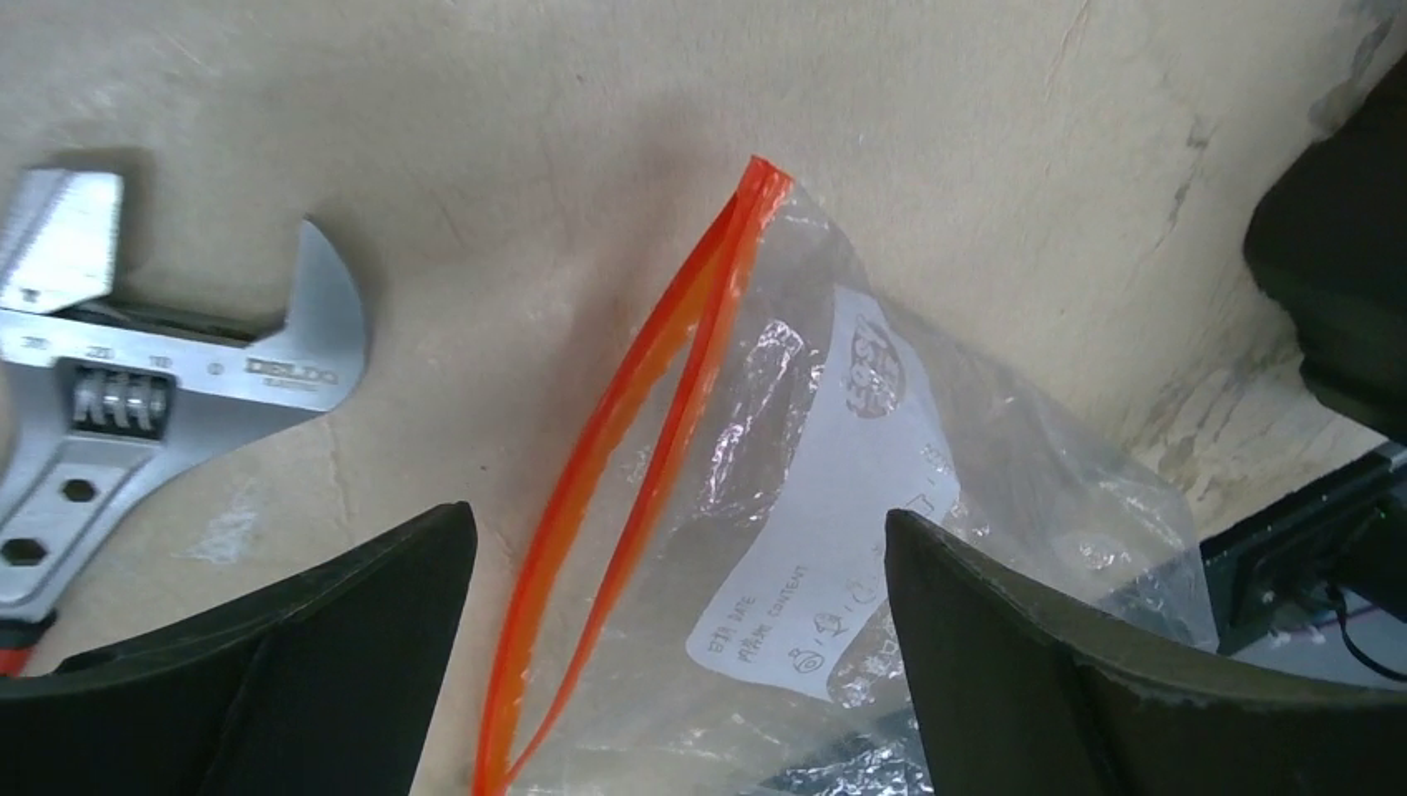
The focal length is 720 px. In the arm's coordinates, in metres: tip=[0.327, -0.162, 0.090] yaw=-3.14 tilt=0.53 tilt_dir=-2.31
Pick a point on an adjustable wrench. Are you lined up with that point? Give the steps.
Adjustable wrench: pixel (148, 398)
Where the gripper would land: (606, 399)
Gap right in the picture ≈ -0.103 m
Gap up in the picture ≈ 0.017 m
Picture right, in the arm's axes = (cos(yaw), sin(yaw)) = (cos(-3.14), sin(-3.14)) = (-1.000, -0.002)
Picture up, in the arm's axes = (-sin(yaw), cos(yaw)) = (0.002, -1.000)
Move = gap right × picture right + gap up × picture up = -0.103 × (-1.000, -0.002) + 0.017 × (0.002, -1.000) = (0.103, -0.017) m
Target = tip + move = (0.327, -0.162) + (0.103, -0.017) = (0.430, -0.179) m
Distance to move = √(0.103² + (-0.017)²) = 0.104 m
Lined up (within 0.02 m)? 0.104 ≥ 0.02, so no
